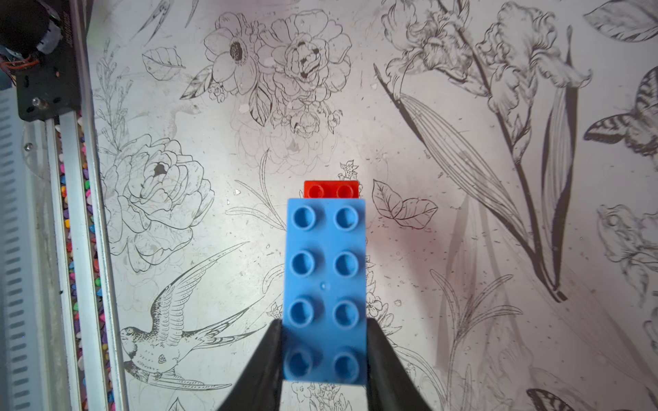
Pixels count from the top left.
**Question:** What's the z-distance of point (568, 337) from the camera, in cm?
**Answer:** That's 20 cm.

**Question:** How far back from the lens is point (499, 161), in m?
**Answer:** Its depth is about 0.22 m.

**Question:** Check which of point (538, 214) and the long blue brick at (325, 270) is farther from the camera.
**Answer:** It's point (538, 214).

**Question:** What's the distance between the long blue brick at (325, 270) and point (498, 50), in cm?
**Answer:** Best guess: 29 cm.

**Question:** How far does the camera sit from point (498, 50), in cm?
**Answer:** Point (498, 50) sits about 24 cm away.

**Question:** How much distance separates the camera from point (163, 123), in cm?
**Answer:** Its depth is about 27 cm.

